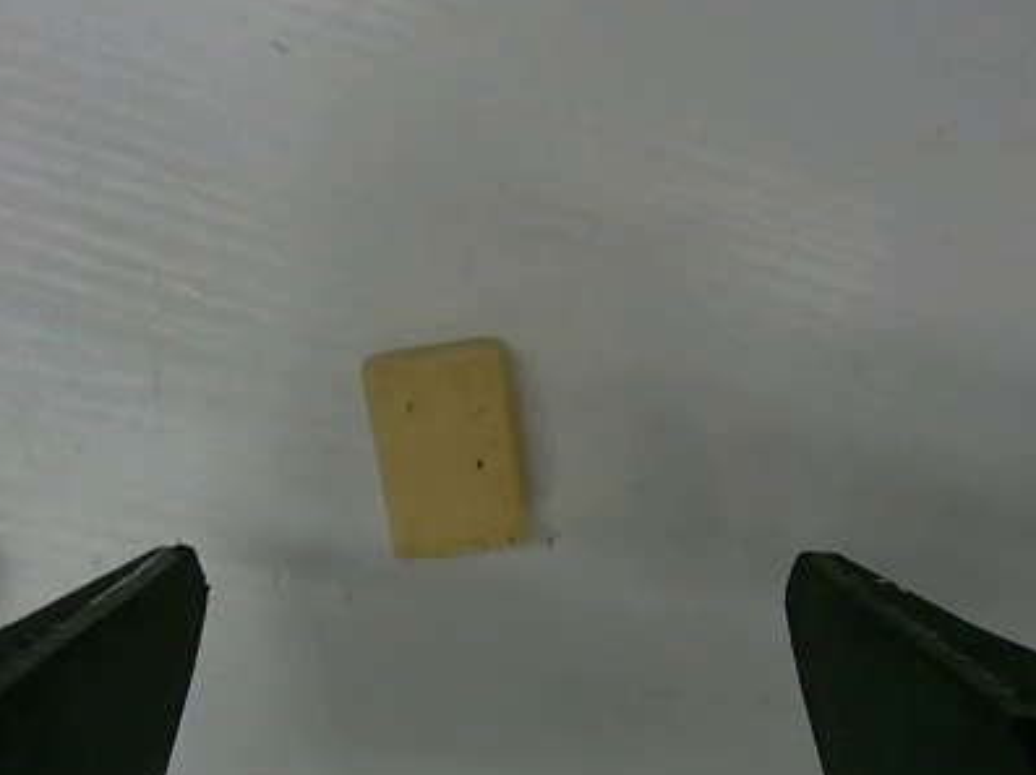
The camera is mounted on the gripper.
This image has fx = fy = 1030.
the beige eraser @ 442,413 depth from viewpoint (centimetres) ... 15.9
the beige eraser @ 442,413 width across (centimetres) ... 2.2
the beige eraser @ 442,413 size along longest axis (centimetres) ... 3.3
